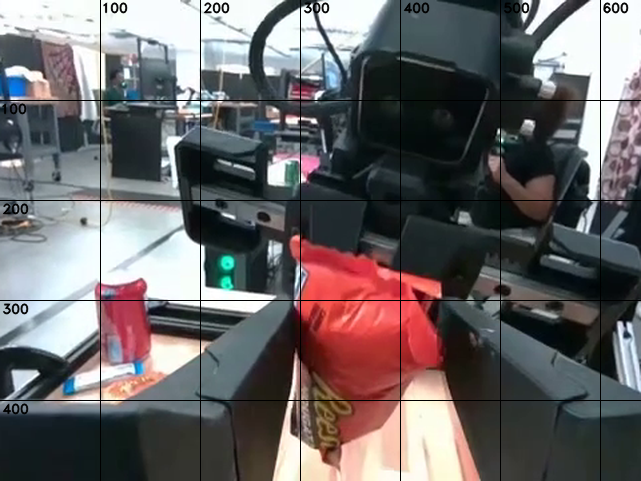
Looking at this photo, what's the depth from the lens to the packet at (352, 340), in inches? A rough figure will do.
Approx. 4 in
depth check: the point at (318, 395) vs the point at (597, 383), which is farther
The point at (318, 395)
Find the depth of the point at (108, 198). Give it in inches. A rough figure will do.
Approx. 189 in
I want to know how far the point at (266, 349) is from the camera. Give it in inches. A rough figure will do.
Approx. 3 in
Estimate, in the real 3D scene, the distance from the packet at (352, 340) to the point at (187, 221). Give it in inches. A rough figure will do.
Approx. 5 in
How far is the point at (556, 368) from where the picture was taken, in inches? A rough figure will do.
Approx. 3 in
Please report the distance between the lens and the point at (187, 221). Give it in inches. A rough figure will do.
Approx. 8 in
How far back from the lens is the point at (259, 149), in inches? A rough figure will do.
Approx. 7 in
